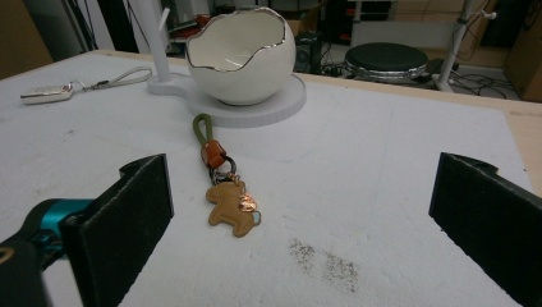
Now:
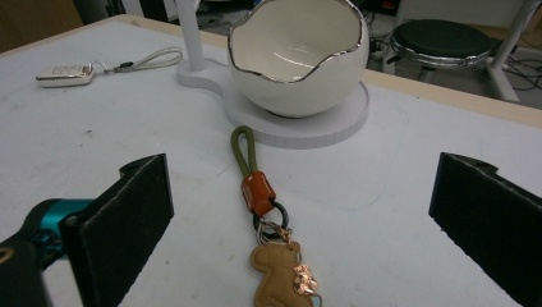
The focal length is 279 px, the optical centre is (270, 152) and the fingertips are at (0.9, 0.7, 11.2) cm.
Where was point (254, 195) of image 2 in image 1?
[210, 154]
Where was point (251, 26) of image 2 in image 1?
[204, 37]
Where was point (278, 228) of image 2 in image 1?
[228, 173]
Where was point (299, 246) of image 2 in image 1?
[244, 184]
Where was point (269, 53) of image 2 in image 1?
[221, 59]
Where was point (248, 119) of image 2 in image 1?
[207, 109]
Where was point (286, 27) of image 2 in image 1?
[233, 37]
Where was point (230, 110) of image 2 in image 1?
[192, 105]
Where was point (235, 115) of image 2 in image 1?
[196, 108]
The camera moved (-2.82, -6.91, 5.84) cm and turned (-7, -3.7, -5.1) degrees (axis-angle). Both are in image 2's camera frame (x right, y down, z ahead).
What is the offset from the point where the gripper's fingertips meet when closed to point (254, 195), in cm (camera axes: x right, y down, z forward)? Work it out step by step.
Match in image 1: (210, 154)
Lens distortion: small
Without the rotation = (210, 154) rotated by (7, 3.7, 5.1) degrees = (230, 115)
Disparity in y = 115 - 195 = -80 px
Pixels from centre = 115 - 152 = -37 px
Depth = (focal length · move down - pixels from centre · move ahead) / disparity = (279 · (-6.91) - (-37) · 5.84) / (-80) = (-1927.89 - (-216.08)) / (-80) = -1711.81 / (-80) = 21.4 cm
Right of the camera = (x - centre x) · depth / focal length = (254 - 270) · 21.4 / 279 = -1.2 cm
Down from the camera = (y - centre y) · depth / focal length = (195 - 152) · 21.4 / 279 = 3.3 cm
From the fingertips = (right, down, depth) - fingertips = (-1.2, 3.3, 21.4) - (0.9, 0.7, 11.2) = (-2.1, 2.6, 10.2) cm
Between the fingers? no
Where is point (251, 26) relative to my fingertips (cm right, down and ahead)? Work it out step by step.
Match in image 1: (204, 37)
Lens distortion: small
Without the rotation = (204, 37) rotated by (7, 3.7, 5.1) degrees = (232, -8)
Disparity in y = -8 - 26 = -34 px
Pixels from centre = -8 - 152 = -160 px
Depth = (focal length · move down - pixels from centre · move ahead) / disparity = (279 · (-6.91) - (-160) · 5.84) / (-34) = (-1927.89 - (-934.4)) / (-34) = -993.49 / (-34) = 29.2 cm
Right of the camera ≈ -2.1 cm
Down from the camera ≈ -13.4 cm
From the fingertips = (right, down, depth) - fingertips = (-2.1, -13.4, 29.2) - (0.9, 0.7, 11.2) = (-3.0, -14.1, 18.0) cm
Between the fingers? no
